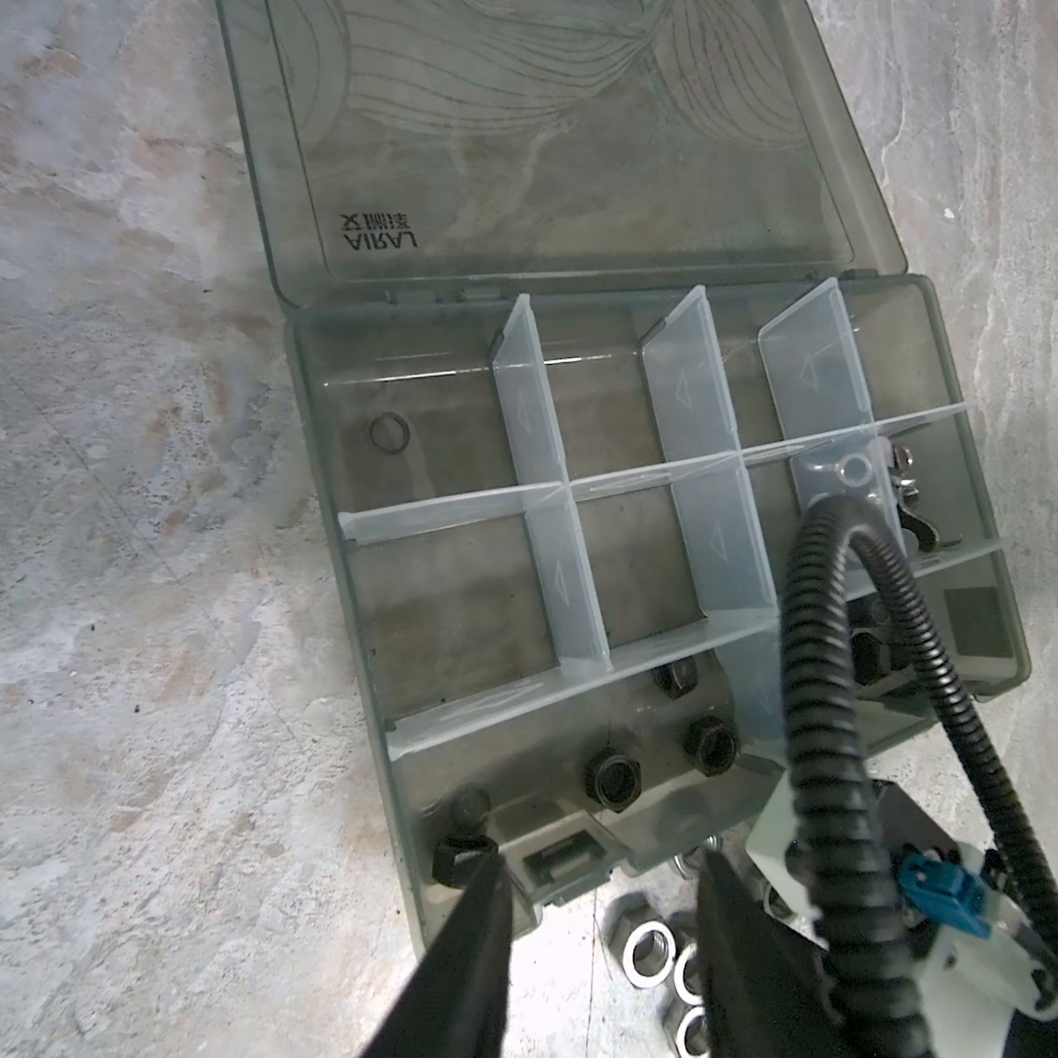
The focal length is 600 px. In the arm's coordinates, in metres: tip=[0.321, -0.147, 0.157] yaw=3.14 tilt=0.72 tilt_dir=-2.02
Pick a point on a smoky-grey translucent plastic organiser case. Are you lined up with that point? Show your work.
Smoky-grey translucent plastic organiser case: pixel (548, 138)
Going straight down, the gripper lands at: (462, 749)
Offset right in the image ≈ 0.031 m
Offset up in the image ≈ 0.259 m
Image right, in the arm's axes = (cos(yaw), sin(yaw)) = (cos(3.14), sin(3.14)) = (-1.000, 0.002)
Image up, in the arm's axes = (-sin(yaw), cos(yaw)) = (-0.002, -1.000)
Move = offset right × image right + offset up × image up = 0.031 × (-1.000, 0.002) + 0.259 × (-0.002, -1.000) = (-0.032, -0.259) m
New position = tip + move = (0.321, -0.147) + (-0.032, -0.259) = (0.289, -0.406) m
Length of the move = √((-0.032)² + (-0.259)²) = 0.261 m
Lined up (within 0.02 m)? 0.261 ≥ 0.02, so no
